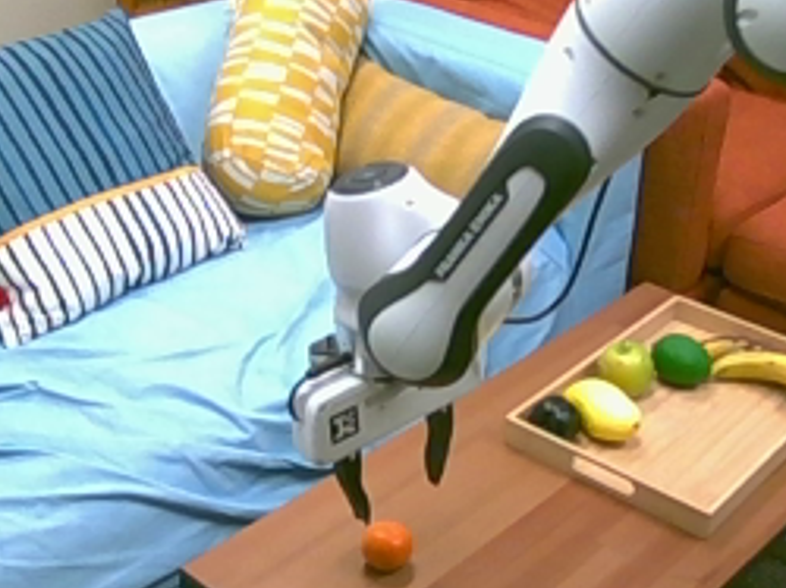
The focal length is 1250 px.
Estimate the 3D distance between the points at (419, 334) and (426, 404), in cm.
23.9
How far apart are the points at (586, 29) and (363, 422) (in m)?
0.431
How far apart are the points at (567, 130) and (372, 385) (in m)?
0.351
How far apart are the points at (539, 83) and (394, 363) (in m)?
0.237
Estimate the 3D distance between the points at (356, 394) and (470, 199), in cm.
28.0
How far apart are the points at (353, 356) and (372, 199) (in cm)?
15.4
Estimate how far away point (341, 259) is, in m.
1.044
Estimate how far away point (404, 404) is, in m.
1.154
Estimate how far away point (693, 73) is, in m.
0.830
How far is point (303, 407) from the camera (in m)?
1.097
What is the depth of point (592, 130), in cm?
84.5
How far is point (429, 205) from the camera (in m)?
1.014
